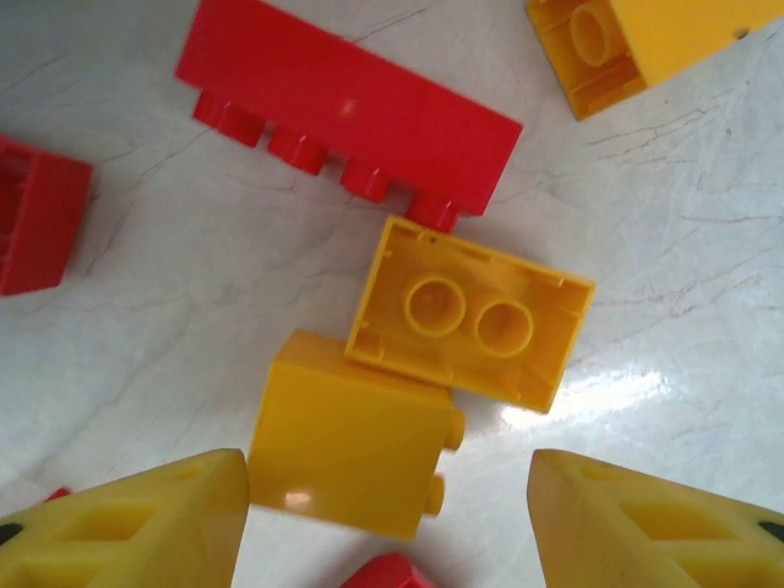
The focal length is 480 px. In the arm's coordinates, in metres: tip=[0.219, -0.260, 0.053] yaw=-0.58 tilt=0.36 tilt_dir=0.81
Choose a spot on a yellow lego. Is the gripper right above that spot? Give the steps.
Yellow lego: at (352, 435)
Going straight down, the gripper lands at: (387, 466)
Gap right in the picture ≈ -0.007 m
Gap up in the picture ≈ 0.007 m
Picture right, in the arm's axes = (cos(yaw), sin(yaw)) = (cos(-0.58), sin(-0.58)) = (0.836, -0.548)
Picture up, in the arm's axes = (-sin(yaw), cos(yaw)) = (0.548, 0.836)
Move = gap right · picture right + gap up · picture up = -0.007 · (0.836, -0.548) + 0.007 · (0.548, 0.836) = (-0.002, 0.010) m
Goal = tip + move = (0.219, -0.260) + (-0.002, 0.010) = (0.217, -0.250) m
Distance to move = √((-0.002)² + 0.010²) = 0.010 m
Lined up (within 0.02 m)? 0.010 < 0.02, so yes
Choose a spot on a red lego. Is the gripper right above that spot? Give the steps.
Red lego: at (262, 66)
Going straight down, the gripper lands at: (387, 466)
Gap right in the picture ≈ -0.022 m
Gap up in the picture ≈ 0.078 m
Picture right, in the arm's axes = (cos(yaw), sin(yaw)) = (cos(-0.58), sin(-0.58)) = (0.836, -0.548)
Picture up, in the arm's axes = (-sin(yaw), cos(yaw)) = (0.548, 0.836)
Move = gap right · picture right + gap up · picture up = -0.022 · (0.836, -0.548) + 0.078 · (0.548, 0.836) = (0.024, 0.077) m
Goal = tip + move = (0.219, -0.260) + (0.024, 0.077) = (0.243, -0.183) m
Distance to move = √(0.024² + 0.077²) = 0.081 m
Lined up (within 0.02 m)? 0.081 ≥ 0.02, so no
